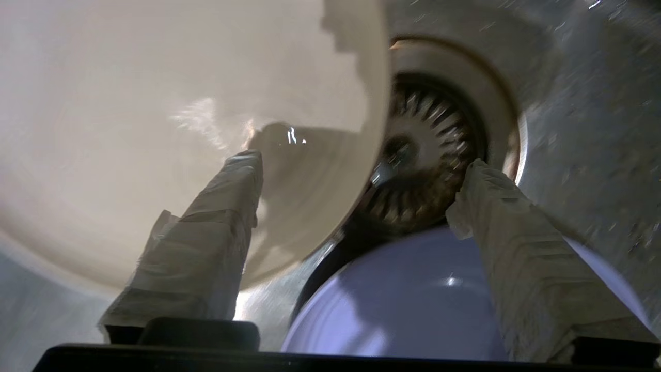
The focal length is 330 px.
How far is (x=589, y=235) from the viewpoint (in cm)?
15.3

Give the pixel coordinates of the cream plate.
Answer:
(155, 129)

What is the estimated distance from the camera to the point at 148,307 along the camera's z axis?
6.8cm

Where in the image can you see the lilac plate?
(403, 304)

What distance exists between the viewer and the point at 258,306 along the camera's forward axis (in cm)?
17.8

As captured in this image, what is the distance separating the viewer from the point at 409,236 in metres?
0.169

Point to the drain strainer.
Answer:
(428, 150)
